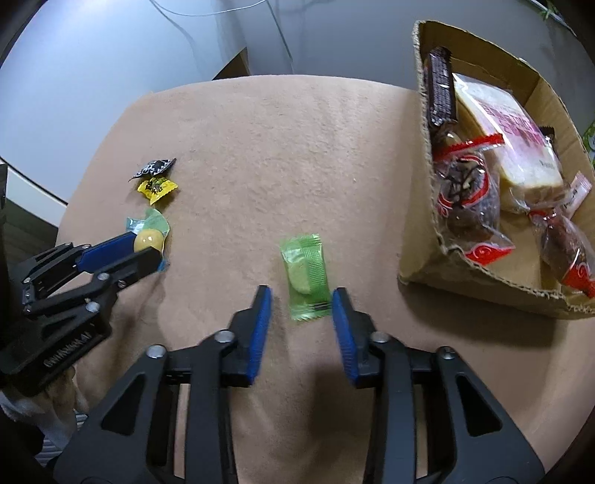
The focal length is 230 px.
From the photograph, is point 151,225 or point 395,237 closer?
point 395,237

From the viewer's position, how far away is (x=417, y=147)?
13.2 cm

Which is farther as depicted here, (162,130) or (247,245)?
(162,130)

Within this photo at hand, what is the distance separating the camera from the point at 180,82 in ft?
1.192

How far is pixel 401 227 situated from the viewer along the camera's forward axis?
0.383ft

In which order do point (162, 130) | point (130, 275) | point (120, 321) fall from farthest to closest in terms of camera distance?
point (162, 130) → point (120, 321) → point (130, 275)

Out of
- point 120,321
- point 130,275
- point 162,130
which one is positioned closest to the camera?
point 130,275

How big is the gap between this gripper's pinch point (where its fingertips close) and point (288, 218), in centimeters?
4.6

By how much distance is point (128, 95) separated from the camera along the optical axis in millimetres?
261

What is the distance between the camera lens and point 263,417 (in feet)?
0.301

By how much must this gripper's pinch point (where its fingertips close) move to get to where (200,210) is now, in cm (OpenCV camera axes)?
(-6.7, -5.3, 1.3)

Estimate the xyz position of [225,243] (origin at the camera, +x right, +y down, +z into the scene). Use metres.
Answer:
(-0.044, 0.005, 0.130)

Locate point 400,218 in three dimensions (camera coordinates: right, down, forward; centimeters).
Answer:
(5.6, -0.9, 11.9)

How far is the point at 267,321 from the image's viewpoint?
0.095 meters

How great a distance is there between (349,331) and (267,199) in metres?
0.089

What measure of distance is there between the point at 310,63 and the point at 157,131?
1.724 ft

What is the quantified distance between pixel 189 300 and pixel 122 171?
17.1cm

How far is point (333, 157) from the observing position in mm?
139

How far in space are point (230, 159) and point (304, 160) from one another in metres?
0.055

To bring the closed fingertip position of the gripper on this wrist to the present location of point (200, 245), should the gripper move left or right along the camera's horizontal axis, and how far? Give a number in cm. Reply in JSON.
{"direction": "left", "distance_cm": 6.3}

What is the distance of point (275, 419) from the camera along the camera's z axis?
0.297 ft

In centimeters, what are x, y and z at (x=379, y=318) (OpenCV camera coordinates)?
(3.9, 4.2, 10.3)

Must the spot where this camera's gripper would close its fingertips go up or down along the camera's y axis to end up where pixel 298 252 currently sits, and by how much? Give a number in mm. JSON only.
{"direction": "up", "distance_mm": 27}

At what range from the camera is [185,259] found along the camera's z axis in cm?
13.1

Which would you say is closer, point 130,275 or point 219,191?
point 130,275

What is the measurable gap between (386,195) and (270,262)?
76mm

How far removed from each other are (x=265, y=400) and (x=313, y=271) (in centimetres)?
7.5
